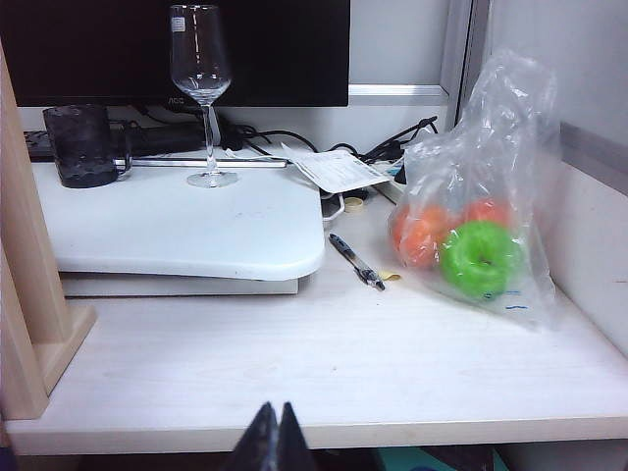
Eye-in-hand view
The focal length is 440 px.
Please report the distance between the lens and the surface at (38, 115). Measure in metres. Just the number. -> 0.819
Tell me: the surface at (362, 245) or the surface at (427, 224), which is nearer the camera? -> surface at (427, 224)
If you measured from the camera, would the surface at (564, 403) or the surface at (573, 170) be closer? -> surface at (564, 403)
Compute the depth of the surface at (602, 210) in camera coordinates. Measure in metres. Just the number. -> 0.435
The surface at (362, 245) is how far from the surface at (573, 170) (metres)? Just the number. -> 0.253
Estimate the camera's range to the surface at (499, 191). Measure in metres. Just the number. -> 0.440
